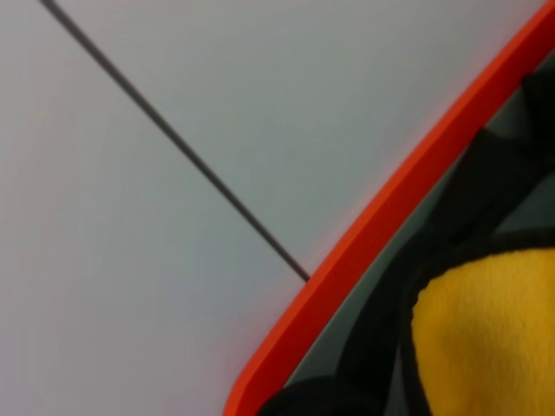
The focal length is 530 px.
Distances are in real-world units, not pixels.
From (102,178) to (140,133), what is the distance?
0.082 ft

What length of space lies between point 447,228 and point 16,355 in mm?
224

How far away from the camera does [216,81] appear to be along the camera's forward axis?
0.241 metres

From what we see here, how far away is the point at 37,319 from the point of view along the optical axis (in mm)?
229

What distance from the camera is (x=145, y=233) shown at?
9.56 inches

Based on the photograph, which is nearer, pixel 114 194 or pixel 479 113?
pixel 114 194

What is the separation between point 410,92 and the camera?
29.9cm

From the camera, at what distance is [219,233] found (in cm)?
26.2

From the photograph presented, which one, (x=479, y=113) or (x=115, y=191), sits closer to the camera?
(x=115, y=191)

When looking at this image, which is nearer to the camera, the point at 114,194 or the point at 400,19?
the point at 114,194

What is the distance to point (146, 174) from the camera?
0.777ft

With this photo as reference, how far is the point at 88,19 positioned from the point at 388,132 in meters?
0.167

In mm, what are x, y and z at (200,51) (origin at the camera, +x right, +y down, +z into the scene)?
(-31, -70, 234)

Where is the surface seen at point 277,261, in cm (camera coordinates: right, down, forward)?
(0.3, 2.7, 28.1)

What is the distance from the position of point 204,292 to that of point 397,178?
12.7 centimetres

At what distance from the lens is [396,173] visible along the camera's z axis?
30.5 centimetres

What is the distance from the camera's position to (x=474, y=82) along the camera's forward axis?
0.318m
